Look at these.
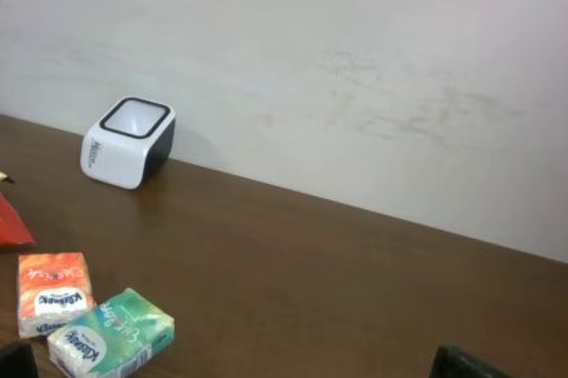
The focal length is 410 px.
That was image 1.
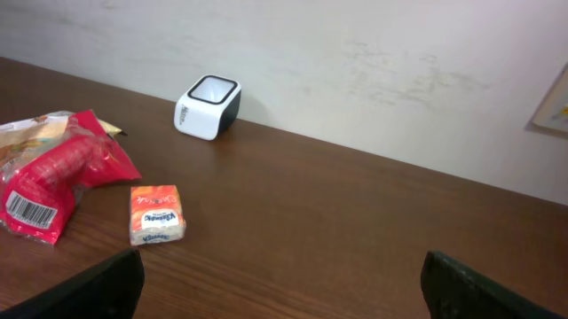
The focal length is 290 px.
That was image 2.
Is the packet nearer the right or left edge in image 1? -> Left
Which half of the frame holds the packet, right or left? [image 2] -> Left
